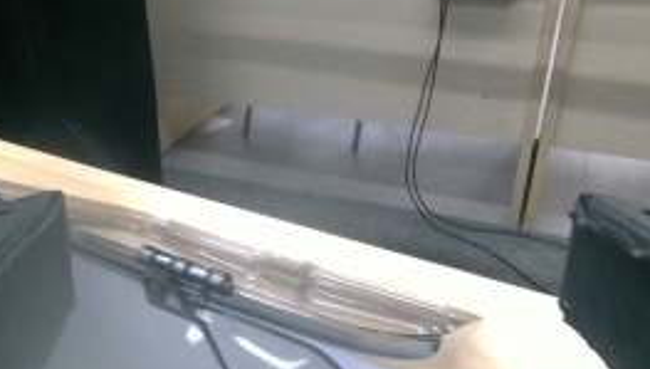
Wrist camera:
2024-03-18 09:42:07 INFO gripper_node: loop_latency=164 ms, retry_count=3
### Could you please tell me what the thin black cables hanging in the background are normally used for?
Cables like these are normally used to carry electrical power or signals.

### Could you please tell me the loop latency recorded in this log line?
164 ms

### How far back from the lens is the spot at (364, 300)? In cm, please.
30.5 centimetres.

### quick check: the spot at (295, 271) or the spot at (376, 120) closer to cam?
The spot at (295, 271).

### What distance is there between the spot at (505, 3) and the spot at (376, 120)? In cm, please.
41.7 centimetres.

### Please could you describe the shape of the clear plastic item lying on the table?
It is long and narrow, tapering to a point at its right end.

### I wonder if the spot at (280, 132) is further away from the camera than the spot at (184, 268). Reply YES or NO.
YES.

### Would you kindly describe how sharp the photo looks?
The photo is rather blurry and grainy, with little fine detail.

